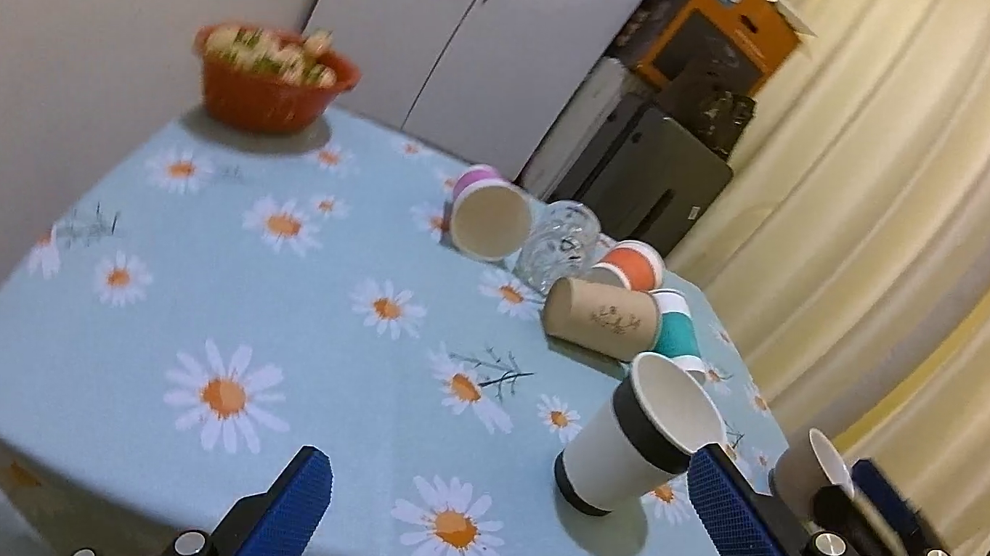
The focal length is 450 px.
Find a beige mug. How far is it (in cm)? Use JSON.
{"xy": [609, 320], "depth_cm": 36.6}
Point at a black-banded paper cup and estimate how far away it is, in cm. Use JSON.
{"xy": [674, 409], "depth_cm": 25.3}
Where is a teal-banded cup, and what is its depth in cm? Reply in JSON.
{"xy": [678, 329], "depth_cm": 40.3}
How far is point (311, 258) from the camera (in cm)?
29.0
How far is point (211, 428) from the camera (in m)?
0.17
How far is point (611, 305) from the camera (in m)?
0.37
